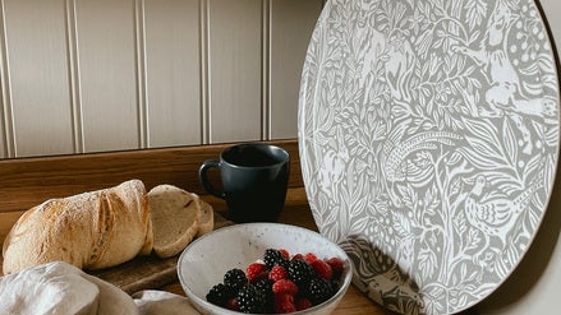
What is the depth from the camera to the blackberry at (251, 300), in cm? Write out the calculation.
Edge pixels: (250, 283), (250, 313)
Physical span parallel to the image plane ≈ 3.7 cm
Span in the image = 313 − 283 = 30 px
Focal length ≈ 650 px
Depth = focal length × physical span ÷ span in the image = 650 × 3.7 ÷ 30 = 80.2 cm
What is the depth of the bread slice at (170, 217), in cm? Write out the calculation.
Edge pixels: (171, 185), (171, 257)
Physical span parallel to the image plane ≈ 11.7 cm
Span in the image = 257 − 185 = 72 px
Depth = focal length × physical span ÷ span in the image = 650 × 11.7 ÷ 72 = 105.6 cm
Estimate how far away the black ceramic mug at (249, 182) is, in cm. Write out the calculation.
Edge pixels: (199, 179), (289, 179)
Physical span parallel to the image plane ≈ 15.1 cm
Span in the image = 289 − 199 = 90 px
Depth = focal length × physical span ÷ span in the image = 650 × 15.1 ÷ 90 = 109.1 cm
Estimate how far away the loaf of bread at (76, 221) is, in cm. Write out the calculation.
Edge pixels: (1, 252), (150, 216)
Physical span parallel to the image plane ≈ 22.1 cm
Span in the image = √((150 − 1)² + (252 − 216)²) = 153 px
Depth = focal length × physical span ÷ span in the image = 650 × 22.1 ÷ 153 = 93.9 cm
